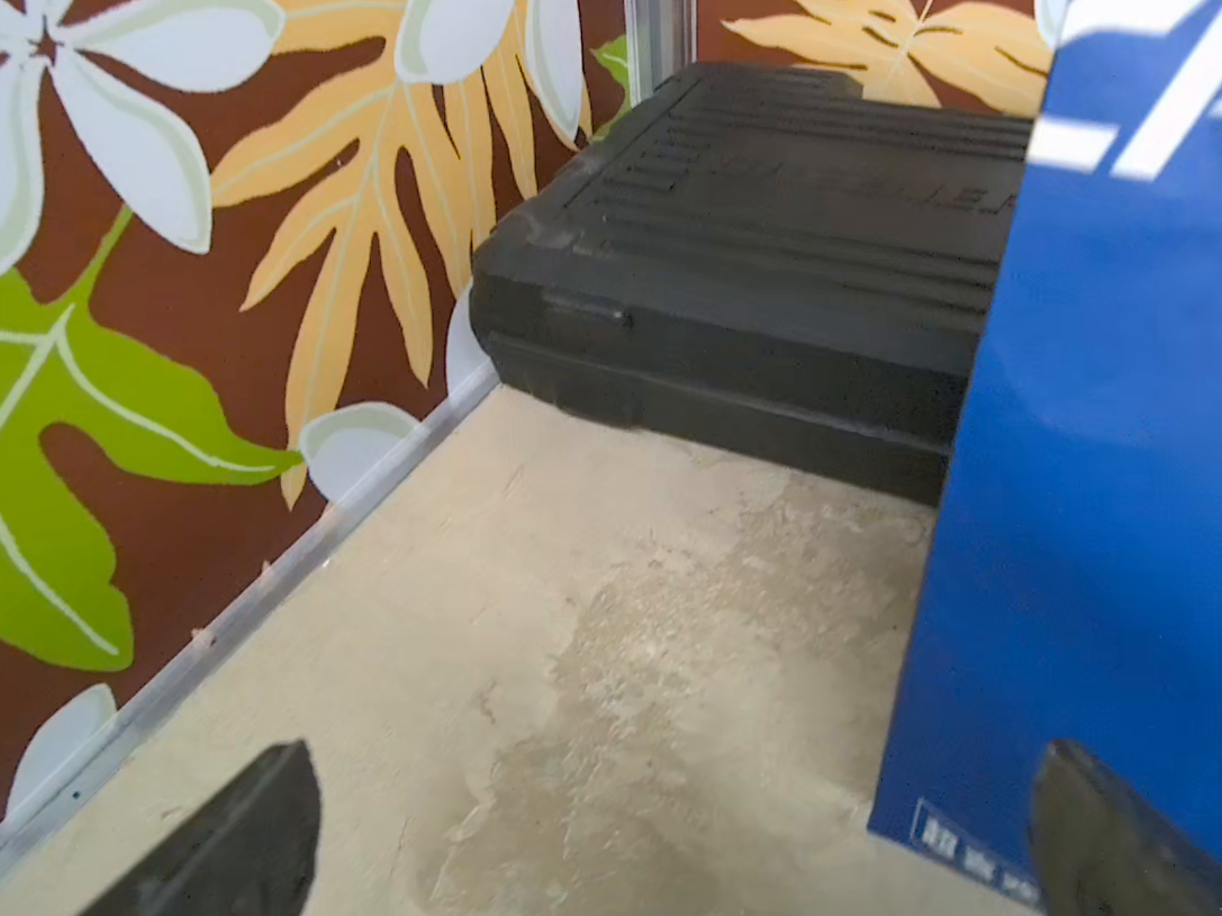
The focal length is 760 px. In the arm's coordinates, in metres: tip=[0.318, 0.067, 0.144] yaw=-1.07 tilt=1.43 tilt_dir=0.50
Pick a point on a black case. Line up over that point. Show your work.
Black case: at (750, 264)
Where the gripper would land: below the image
Gap right in the image ≈ 0.029 m
Gap up in the image ≈ 0.221 m
Image right, in the arm's axes = (cos(yaw), sin(yaw)) = (cos(-1.07), sin(-1.07)) = (0.480, -0.877)
Image up, in the arm's axes = (-sin(yaw), cos(yaw)) = (0.877, 0.480)
Move = gap right * image right + gap up * image up = 0.029 * (0.480, -0.877) + 0.221 * (0.877, 0.480) = (0.208, 0.081) m
New position = tip + move = (0.318, 0.067) + (0.208, 0.081) = (0.526, 0.148) m
Length of the move = sqrt(0.208^2 + 0.081^2) = 0.223 m
Lined up to begin with (within 0.02 m)? 0.223 >= 0.02, so no
